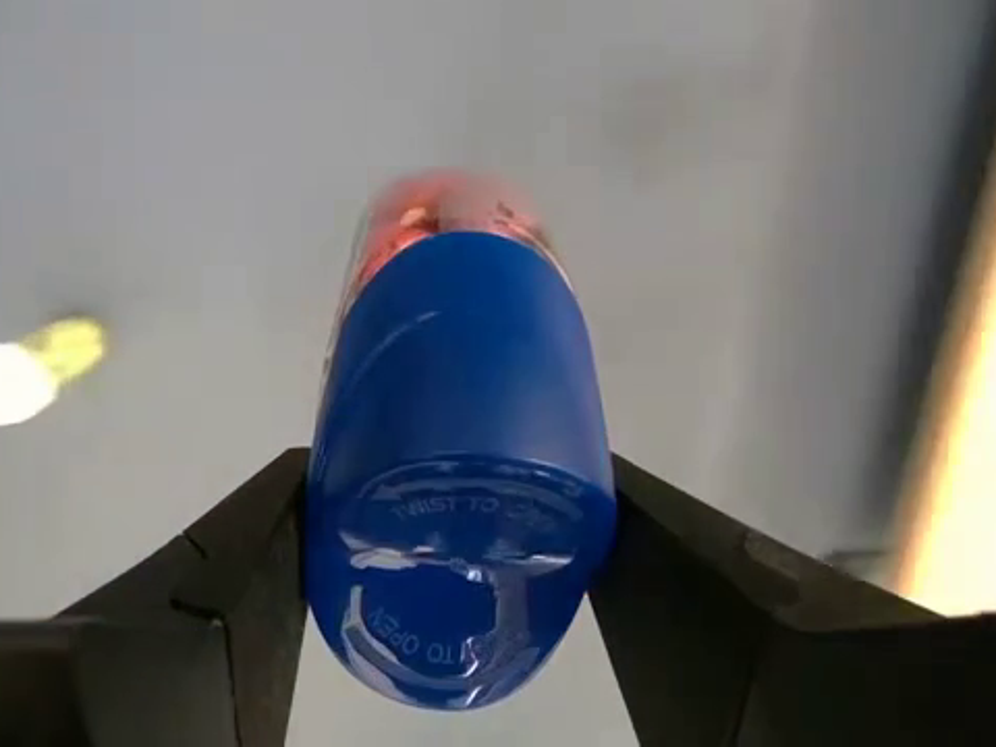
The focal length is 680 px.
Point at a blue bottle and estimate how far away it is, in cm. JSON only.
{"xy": [459, 449], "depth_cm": 7.4}
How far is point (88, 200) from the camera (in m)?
0.27
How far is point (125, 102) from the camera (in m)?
0.26
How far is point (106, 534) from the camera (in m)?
0.30
